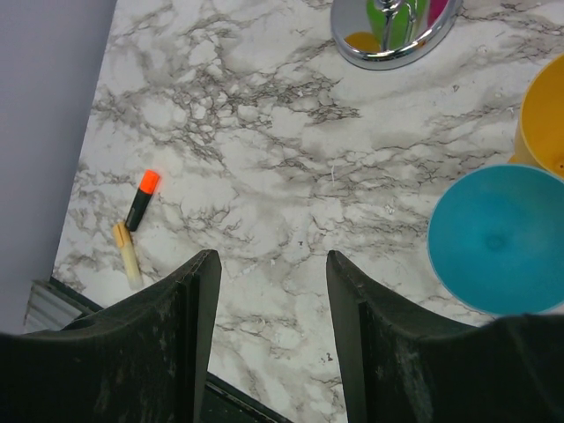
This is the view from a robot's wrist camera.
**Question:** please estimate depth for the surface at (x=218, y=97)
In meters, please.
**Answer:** 0.521 m.

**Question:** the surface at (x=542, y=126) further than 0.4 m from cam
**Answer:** No.

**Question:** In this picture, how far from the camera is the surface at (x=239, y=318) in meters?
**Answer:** 0.465 m.

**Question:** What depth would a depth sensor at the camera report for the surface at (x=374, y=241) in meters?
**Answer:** 0.390 m.

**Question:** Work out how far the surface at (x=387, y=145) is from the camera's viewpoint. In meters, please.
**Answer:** 0.393 m.

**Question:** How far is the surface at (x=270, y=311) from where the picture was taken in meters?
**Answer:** 0.443 m.

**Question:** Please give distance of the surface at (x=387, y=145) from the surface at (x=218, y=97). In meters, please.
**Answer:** 0.271 m.

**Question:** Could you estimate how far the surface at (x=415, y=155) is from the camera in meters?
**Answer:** 0.377 m.

